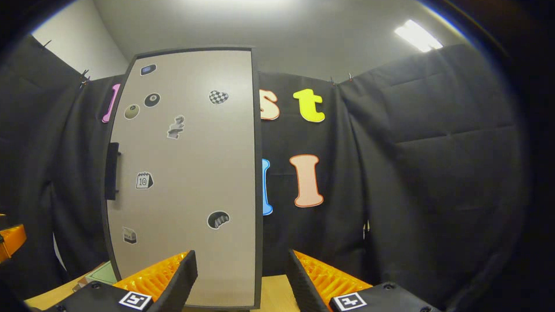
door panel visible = True
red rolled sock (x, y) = Not in this picture
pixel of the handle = 111,170
